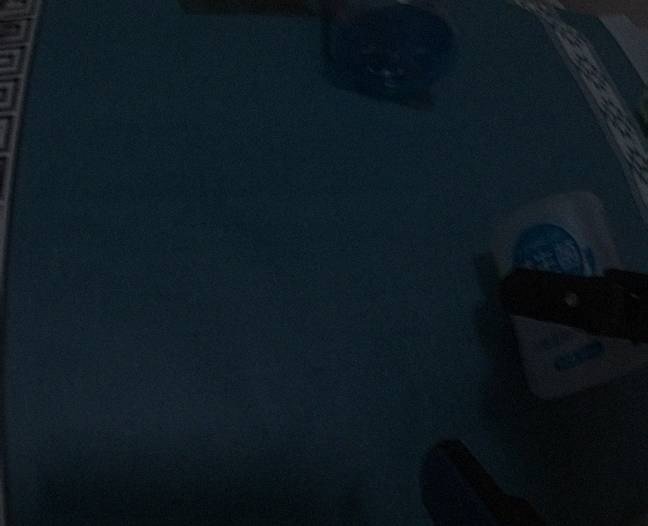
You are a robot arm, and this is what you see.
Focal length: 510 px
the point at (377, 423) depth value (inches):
7.4
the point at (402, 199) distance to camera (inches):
9.4
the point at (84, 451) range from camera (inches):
5.8
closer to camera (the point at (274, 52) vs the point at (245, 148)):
point at (245, 148)
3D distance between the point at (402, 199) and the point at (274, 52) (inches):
4.1
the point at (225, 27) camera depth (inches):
10.0
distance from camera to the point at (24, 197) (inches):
7.0
